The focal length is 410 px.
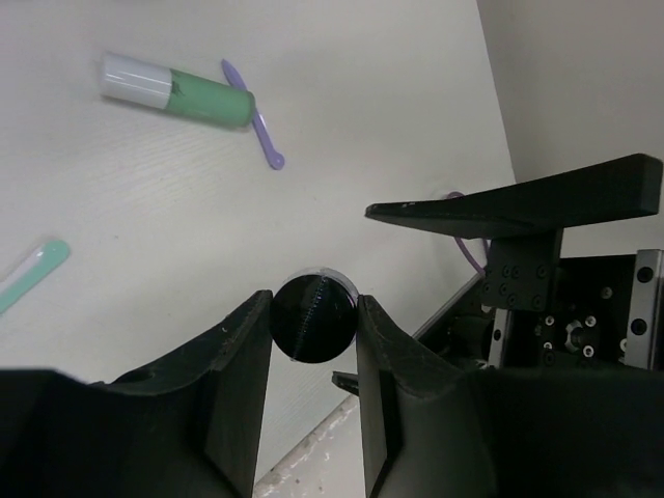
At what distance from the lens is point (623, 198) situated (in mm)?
150

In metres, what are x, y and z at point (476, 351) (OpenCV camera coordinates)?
(0.193, 0.124, 0.523)

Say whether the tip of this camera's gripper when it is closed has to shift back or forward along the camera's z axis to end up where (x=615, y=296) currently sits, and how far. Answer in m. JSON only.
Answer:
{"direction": "forward", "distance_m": 0.025}

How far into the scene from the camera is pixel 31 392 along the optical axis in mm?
34

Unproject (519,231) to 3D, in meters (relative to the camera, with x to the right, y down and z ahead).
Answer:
(0.094, -0.012, 0.199)

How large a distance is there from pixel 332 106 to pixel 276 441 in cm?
35.1

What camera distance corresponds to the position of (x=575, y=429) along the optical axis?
0.031 meters

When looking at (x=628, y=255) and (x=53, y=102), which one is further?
(x=53, y=102)

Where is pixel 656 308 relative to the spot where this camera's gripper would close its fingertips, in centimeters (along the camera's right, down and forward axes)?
(13.3, 0.4, 0.6)

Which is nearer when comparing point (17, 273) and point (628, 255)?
point (628, 255)

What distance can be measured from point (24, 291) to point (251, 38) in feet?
0.913

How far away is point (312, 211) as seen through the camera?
1.380ft

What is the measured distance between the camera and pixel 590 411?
0.032m

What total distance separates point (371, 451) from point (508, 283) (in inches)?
5.98

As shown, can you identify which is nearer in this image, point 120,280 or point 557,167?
point 120,280

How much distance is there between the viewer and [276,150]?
0.387 metres

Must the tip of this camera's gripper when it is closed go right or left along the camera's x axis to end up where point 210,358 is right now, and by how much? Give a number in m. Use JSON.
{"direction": "left", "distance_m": 0.019}

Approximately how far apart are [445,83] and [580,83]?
23.0cm

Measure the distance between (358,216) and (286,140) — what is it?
120mm

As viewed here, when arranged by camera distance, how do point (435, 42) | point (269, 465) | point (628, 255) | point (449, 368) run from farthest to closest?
1. point (435, 42)
2. point (269, 465)
3. point (628, 255)
4. point (449, 368)

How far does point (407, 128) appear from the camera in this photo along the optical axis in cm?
50.7

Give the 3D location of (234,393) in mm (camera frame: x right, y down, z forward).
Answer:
(-21, 31, 91)

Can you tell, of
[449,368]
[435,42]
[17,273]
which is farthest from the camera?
[435,42]

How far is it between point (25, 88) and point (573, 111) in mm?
703

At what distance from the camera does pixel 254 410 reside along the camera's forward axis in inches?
4.51

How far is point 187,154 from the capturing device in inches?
13.26

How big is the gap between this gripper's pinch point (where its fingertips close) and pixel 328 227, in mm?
289
